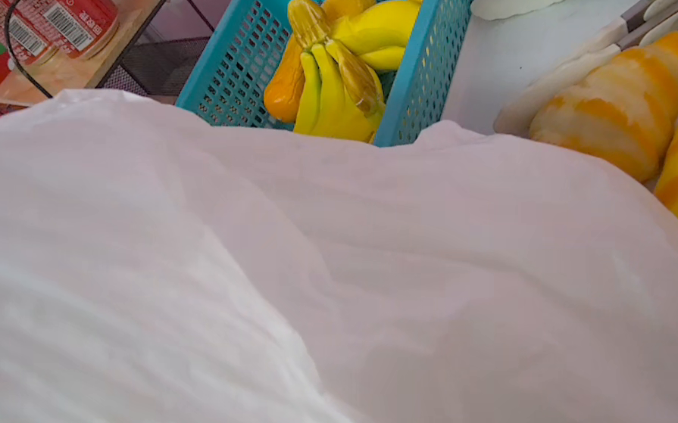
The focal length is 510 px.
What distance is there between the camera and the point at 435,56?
387 mm

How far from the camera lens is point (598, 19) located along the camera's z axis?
405mm

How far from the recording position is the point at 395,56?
1.542ft

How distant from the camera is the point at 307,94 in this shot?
496 millimetres

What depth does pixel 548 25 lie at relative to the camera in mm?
431

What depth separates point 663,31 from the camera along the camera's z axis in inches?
13.70

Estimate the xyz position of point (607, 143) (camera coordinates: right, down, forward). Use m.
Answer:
(0.154, -0.035, 0.297)

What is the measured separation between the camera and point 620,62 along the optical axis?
1.065 feet

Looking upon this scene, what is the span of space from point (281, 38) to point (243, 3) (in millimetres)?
56

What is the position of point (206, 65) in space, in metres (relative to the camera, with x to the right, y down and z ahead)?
(-0.131, -0.133, 0.517)

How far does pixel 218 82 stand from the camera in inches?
20.80

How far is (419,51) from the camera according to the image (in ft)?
1.109

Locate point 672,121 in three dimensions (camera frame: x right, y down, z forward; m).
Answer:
(0.199, -0.049, 0.308)
